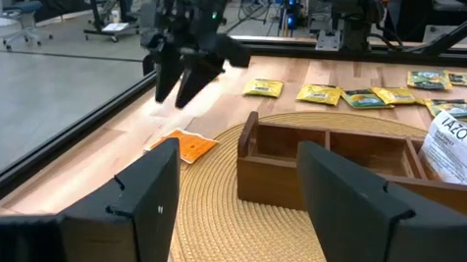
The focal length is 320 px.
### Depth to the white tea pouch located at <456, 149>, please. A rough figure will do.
0.26 m.

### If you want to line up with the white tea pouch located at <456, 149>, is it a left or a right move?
Right.

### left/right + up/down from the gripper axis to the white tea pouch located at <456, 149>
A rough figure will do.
0.19 m right, 0.08 m down.

